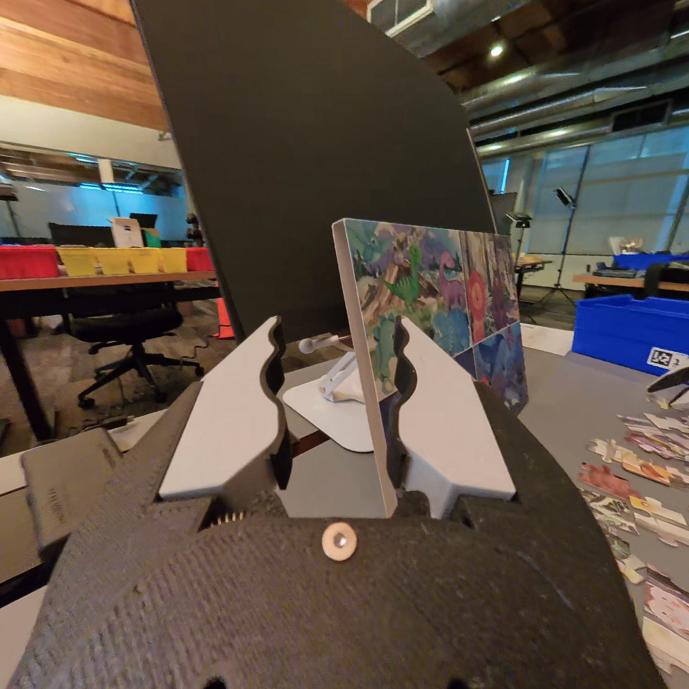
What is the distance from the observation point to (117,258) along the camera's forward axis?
47.00 inches

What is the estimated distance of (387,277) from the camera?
0.190m

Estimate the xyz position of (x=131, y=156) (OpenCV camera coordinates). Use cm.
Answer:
(-361.1, -319.1, 491.0)

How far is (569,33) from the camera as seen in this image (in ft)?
10.723

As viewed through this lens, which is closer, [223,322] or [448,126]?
[448,126]

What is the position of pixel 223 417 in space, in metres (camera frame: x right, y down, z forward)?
(-0.033, 0.020, 0.078)

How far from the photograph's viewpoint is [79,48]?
354.5 cm

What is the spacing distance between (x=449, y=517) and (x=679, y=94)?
6.890 meters

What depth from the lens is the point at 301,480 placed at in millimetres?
257

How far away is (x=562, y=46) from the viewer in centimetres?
344.0

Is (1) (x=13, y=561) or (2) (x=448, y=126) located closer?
(1) (x=13, y=561)

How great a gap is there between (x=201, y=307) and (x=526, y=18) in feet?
16.787

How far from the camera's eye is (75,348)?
8.343 ft

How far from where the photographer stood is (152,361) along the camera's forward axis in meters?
1.874

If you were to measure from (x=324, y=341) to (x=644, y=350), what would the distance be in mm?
594

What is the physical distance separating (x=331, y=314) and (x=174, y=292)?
60.49 inches

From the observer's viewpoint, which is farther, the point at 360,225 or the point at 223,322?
the point at 223,322

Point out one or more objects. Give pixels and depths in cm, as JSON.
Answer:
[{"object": "blue bin", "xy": [633, 328], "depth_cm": 49.0}, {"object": "white stand", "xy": [335, 406], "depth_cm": 36.8}, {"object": "picture board", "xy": [429, 298], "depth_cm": 22.7}, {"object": "tall black panel", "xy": [298, 168], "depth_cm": 20.0}]
